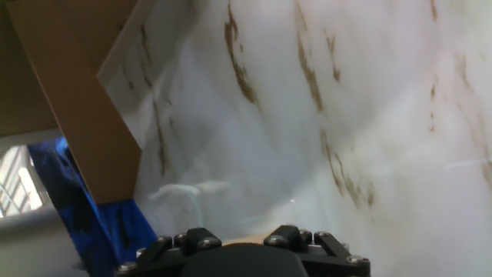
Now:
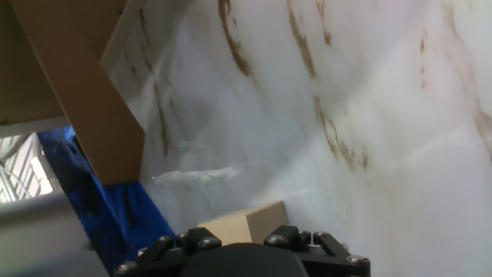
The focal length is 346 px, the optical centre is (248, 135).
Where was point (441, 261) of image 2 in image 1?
out of view
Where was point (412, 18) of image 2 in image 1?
[423, 63]
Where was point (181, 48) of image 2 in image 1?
[183, 68]
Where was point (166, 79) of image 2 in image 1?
[166, 98]
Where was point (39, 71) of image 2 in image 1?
[35, 84]
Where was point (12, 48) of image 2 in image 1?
[9, 62]
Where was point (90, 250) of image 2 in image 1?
[81, 270]
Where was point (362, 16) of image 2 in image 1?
[372, 56]
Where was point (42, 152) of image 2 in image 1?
[32, 163]
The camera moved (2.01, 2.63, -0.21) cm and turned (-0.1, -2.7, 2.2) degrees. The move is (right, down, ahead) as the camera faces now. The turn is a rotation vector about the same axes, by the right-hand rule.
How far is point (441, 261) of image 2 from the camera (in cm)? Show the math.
In image 1: out of view, so can't triangulate
Depth ≈ 25.0 cm
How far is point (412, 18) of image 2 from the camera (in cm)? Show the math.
In image 1: (423, 63)
Lens distortion: small
Without the rotation = (423, 63) rotated by (0.1, 2.7, -2.2) degrees = (441, 53)
Shift in y = 53 - 18 = 35 px
Pixels from centre = 53 - 135 = -82 px
Depth = (focal length · move down - pixels from centre · move ahead) / shift = (346 · 2.63 - (-82) · (-0.21)) / 35 = (909.98 - 17.22) / 35 = 892.76 / 35 = 25.5 cm
